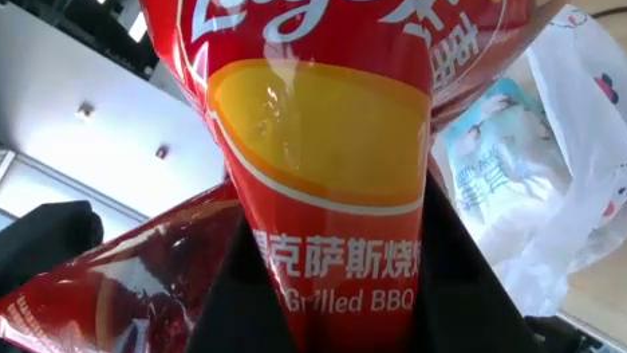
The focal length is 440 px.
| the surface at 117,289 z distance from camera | 100 millimetres |
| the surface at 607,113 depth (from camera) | 323 millimetres |
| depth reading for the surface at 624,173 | 317 millimetres |
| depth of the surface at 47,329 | 96 millimetres |
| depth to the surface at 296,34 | 63 millimetres |
